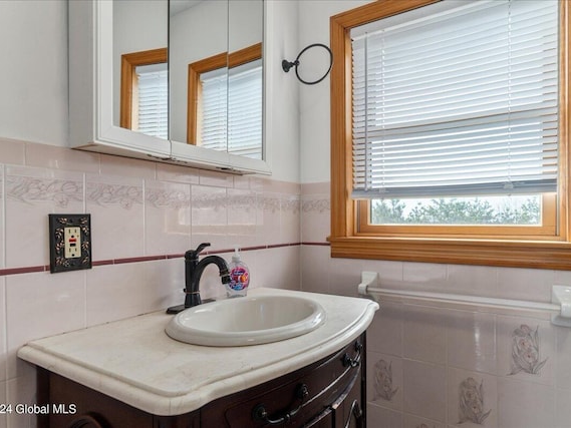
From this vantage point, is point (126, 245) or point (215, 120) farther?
point (215, 120)

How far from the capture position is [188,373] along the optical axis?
71 centimetres

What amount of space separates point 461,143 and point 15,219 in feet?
4.94

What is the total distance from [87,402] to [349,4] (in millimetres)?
1803

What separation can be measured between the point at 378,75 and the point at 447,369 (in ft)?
4.26

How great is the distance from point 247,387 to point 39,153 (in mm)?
743

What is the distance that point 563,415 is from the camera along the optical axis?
1.26 meters

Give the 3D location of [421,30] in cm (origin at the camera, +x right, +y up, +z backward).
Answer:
(59, 79, -158)

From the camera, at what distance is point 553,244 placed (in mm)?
1253

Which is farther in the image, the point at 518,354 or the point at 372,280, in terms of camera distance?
the point at 372,280

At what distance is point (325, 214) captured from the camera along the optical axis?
1.80m

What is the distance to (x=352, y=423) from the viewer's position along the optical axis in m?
1.12

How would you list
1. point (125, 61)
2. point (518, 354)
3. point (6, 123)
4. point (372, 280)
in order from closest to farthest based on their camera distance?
point (6, 123), point (125, 61), point (518, 354), point (372, 280)

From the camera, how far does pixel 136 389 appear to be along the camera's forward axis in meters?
0.66

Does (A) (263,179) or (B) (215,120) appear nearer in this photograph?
(B) (215,120)

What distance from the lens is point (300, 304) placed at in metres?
1.26

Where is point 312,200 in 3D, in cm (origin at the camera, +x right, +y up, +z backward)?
(14, 6, -185)

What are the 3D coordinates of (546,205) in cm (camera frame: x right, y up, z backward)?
(97, 3, -136)

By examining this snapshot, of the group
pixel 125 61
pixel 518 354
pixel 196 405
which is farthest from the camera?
pixel 518 354

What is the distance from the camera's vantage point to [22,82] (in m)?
0.90

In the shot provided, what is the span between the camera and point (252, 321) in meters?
1.29

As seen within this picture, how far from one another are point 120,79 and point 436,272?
1308 mm

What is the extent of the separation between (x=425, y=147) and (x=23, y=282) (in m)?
1.47
